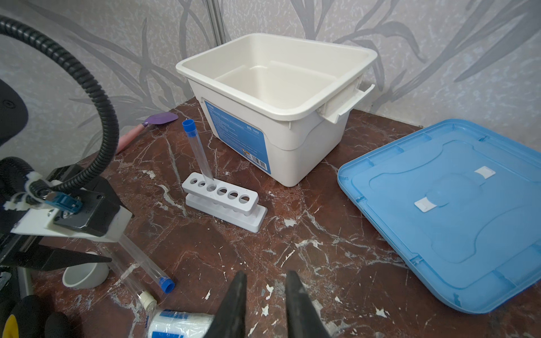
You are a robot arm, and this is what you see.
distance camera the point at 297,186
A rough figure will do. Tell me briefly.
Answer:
The distance from the camera to the point at 297,186 is 37 centimetres.
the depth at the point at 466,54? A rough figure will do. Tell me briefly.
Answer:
The point at 466,54 sits 36 centimetres from the camera.
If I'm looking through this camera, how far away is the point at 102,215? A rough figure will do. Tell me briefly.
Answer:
Measured from the camera, the point at 102,215 is 17 centimetres away.
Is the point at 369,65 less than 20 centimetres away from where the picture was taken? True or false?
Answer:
False.
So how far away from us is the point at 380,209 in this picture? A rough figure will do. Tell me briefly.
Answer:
In this image, the depth of the point at 380,209 is roughly 31 centimetres.
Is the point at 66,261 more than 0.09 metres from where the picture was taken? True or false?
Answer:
True.
